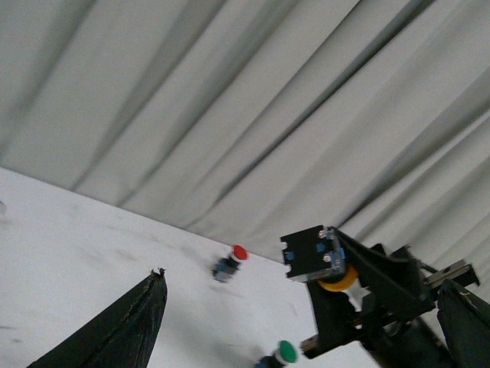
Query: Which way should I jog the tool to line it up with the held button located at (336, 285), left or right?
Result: right
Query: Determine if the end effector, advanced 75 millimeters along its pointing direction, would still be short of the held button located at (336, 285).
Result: Yes.
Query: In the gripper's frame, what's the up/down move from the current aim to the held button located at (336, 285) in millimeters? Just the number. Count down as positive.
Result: 131
